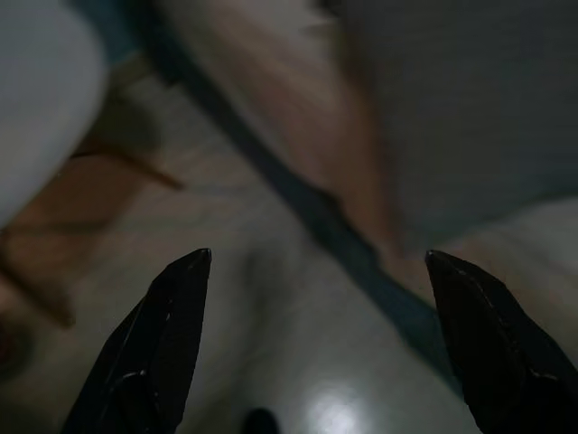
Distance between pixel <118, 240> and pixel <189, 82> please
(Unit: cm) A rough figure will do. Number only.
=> 38
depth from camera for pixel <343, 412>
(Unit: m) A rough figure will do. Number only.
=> 0.61
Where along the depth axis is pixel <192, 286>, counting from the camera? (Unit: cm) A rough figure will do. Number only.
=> 9
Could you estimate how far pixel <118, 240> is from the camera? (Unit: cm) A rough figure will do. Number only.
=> 82
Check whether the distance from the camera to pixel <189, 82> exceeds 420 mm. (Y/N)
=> Y
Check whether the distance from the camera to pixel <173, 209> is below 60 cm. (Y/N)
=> N
